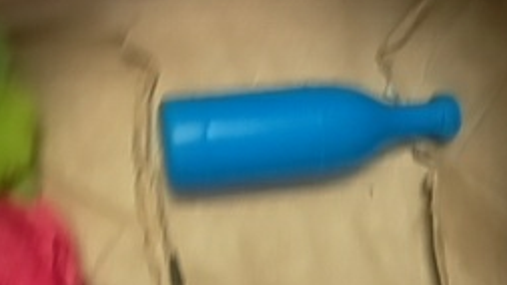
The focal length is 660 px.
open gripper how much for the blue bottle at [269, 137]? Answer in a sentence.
A gripper closing on the blue bottle at [269, 137] needs an opening of about 3.2 cm.
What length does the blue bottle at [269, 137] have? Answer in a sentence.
Lengthwise, the blue bottle at [269, 137] comes in at around 11.0 cm.
